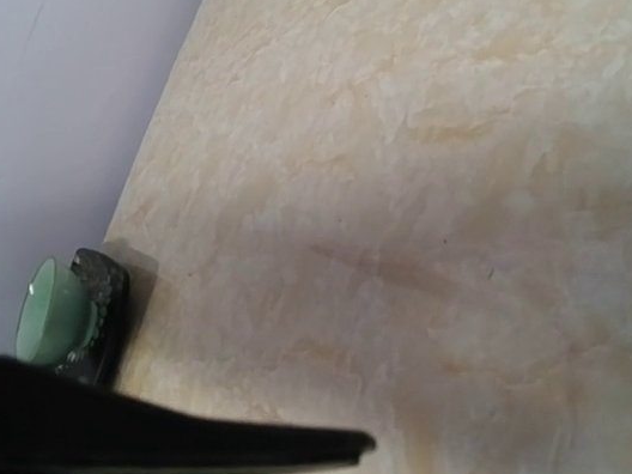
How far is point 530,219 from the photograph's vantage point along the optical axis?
0.28 meters

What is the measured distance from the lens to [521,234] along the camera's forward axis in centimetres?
27.9

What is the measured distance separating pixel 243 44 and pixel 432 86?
30.3 centimetres

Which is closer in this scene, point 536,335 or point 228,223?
point 536,335

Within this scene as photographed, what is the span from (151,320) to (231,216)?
13.2 cm

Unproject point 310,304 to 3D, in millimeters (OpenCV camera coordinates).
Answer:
(-3, 42, 379)

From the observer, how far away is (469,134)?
0.33 m

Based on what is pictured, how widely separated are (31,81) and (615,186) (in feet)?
2.20

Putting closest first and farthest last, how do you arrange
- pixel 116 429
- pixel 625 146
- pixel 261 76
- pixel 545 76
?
pixel 116 429 → pixel 625 146 → pixel 545 76 → pixel 261 76

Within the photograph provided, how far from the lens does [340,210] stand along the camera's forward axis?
39.0cm

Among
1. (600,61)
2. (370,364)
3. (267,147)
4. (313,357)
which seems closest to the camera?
(600,61)

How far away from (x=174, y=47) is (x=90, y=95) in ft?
0.45

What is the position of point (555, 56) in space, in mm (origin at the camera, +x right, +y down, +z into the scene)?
(125, -93, 297)

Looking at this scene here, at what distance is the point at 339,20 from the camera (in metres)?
0.48

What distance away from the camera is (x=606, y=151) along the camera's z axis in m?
0.26

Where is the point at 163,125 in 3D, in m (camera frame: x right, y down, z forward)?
(-0.180, -0.132, 0.704)

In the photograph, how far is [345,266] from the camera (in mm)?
368

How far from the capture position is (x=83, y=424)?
11.0 cm

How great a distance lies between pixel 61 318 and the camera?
0.57m

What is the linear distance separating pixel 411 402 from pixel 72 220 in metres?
0.58

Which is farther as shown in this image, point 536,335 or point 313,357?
point 313,357

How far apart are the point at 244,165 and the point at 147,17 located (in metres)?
0.39
